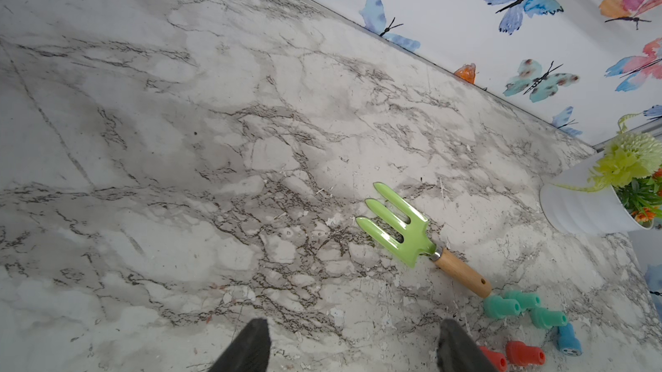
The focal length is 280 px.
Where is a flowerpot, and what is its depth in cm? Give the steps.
Location: (577, 212)
Endpoints: (560, 231), (615, 193)
Size in pixels = √((615 − 560)² + (231 − 193)²) = 67 px
Physical size ≈ 11.1 cm
Distance = focal length × physical size ÷ size in pixels = 280 × 11.1 ÷ 67 = 46.4 cm
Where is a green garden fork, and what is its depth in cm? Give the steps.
Location: (417, 245)
Endpoints: (365, 200), (485, 297)
Size in pixels = √((485 − 365)² + (297 − 200)²) = 154 px
Physical size ≈ 19.0 cm
Distance = focal length × physical size ÷ size in pixels = 280 × 19.0 ÷ 154 = 34.5 cm
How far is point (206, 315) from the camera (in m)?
0.232
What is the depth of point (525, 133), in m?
0.595
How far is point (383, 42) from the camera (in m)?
0.482
